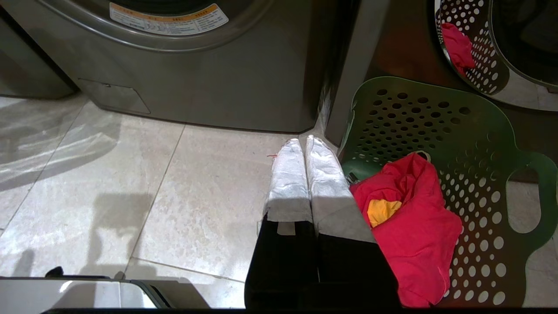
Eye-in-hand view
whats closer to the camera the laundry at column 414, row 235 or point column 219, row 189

the laundry at column 414, row 235

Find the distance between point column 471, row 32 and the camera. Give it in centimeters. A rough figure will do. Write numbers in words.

forty-two centimetres

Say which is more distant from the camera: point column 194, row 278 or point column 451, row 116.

point column 194, row 278

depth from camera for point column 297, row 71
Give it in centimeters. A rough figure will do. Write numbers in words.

sixty-two centimetres

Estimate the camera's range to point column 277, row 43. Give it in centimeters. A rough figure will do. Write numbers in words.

fifty-six centimetres

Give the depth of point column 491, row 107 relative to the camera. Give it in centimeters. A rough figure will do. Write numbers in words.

fifty-two centimetres

